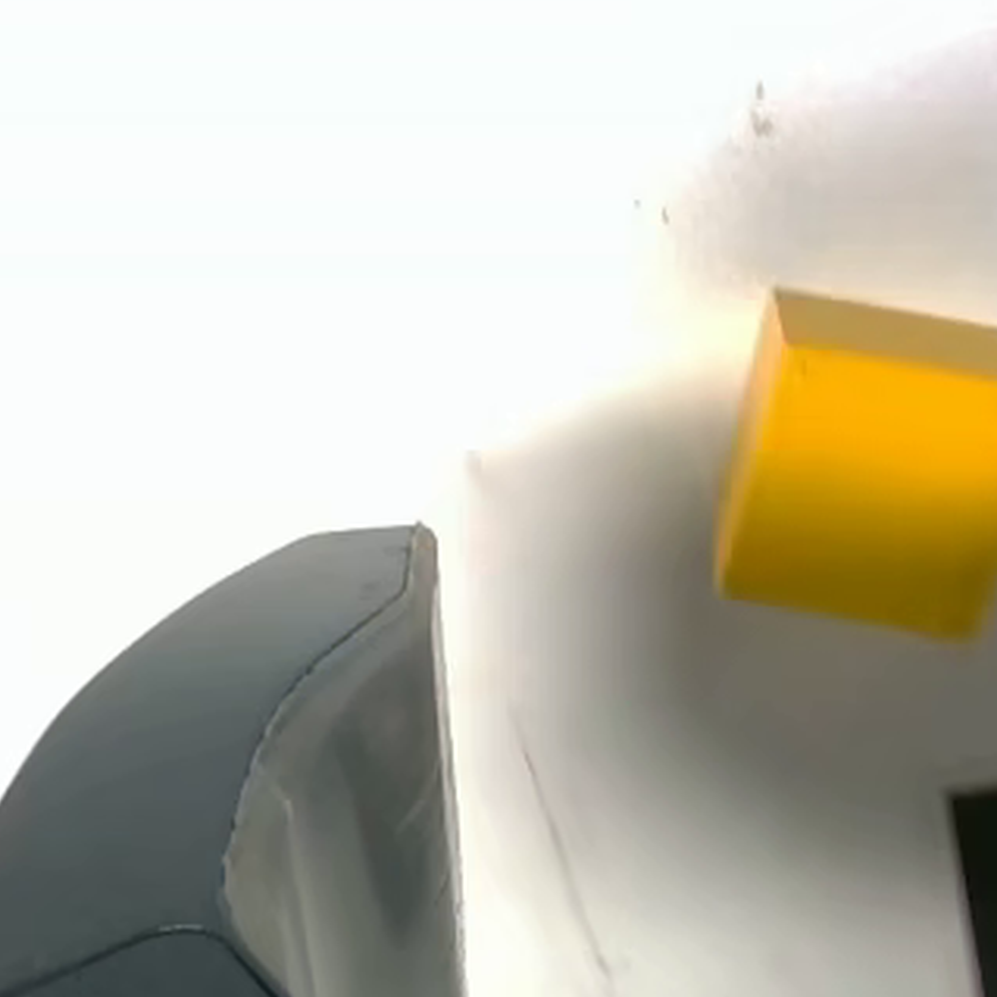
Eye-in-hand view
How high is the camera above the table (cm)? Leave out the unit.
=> 21.8
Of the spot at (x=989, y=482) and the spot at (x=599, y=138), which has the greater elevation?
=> spot at (x=989, y=482)
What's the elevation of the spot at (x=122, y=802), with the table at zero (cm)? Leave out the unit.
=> 15.3
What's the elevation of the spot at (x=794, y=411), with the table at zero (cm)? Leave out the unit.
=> 4.1
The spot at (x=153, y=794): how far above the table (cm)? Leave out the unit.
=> 15.2
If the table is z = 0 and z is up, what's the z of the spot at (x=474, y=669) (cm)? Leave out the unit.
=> 0.0
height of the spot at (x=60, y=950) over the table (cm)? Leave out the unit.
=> 16.5
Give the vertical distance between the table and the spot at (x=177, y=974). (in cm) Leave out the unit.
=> 16.6
